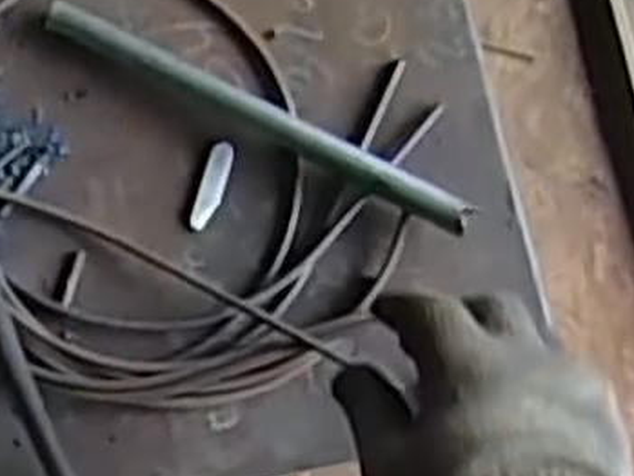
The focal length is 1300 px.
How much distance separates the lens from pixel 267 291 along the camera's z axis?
683 mm

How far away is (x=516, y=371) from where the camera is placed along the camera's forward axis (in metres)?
0.503

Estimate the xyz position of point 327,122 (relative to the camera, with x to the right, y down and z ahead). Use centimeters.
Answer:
(0.5, -6.1, 70.1)

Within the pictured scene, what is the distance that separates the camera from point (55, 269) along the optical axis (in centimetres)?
67.9

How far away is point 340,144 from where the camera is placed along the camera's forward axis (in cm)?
67.8

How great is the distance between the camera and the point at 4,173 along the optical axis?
2.270ft

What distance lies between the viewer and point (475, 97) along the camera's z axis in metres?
0.701

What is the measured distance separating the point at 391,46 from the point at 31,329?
243 mm

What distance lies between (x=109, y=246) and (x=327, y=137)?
0.127 meters

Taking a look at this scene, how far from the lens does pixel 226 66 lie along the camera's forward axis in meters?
0.709

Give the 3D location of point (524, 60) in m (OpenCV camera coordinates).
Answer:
(0.192, -0.165, 1.266)

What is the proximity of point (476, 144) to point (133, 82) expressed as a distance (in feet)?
0.612

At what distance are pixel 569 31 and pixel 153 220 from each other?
68.1cm

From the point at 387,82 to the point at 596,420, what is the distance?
256mm

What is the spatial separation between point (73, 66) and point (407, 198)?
19.7 centimetres

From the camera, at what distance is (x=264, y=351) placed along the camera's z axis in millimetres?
660

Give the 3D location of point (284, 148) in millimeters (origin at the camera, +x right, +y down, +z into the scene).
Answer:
(-18, -47, 694)

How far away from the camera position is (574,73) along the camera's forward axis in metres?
1.253
